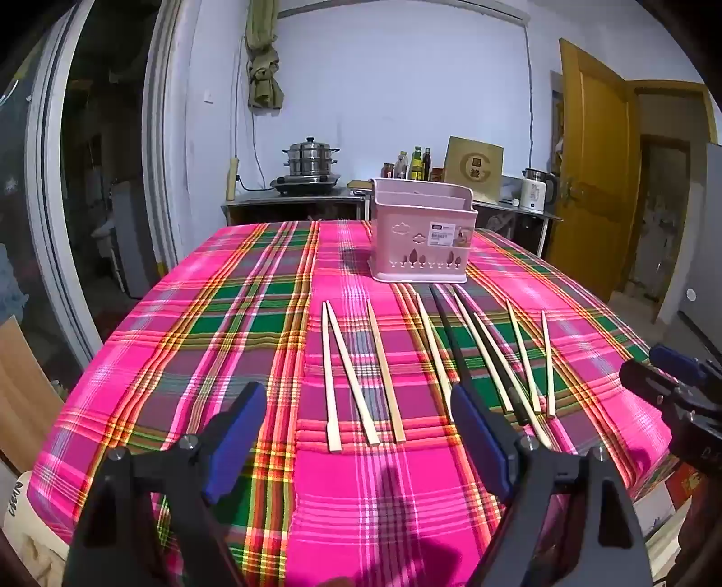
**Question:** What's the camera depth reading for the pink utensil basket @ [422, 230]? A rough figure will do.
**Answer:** 36 cm

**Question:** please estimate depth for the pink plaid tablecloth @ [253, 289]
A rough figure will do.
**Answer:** 36 cm

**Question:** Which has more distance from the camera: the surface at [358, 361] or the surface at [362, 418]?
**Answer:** the surface at [358, 361]

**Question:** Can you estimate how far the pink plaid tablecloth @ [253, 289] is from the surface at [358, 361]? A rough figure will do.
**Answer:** 20 cm

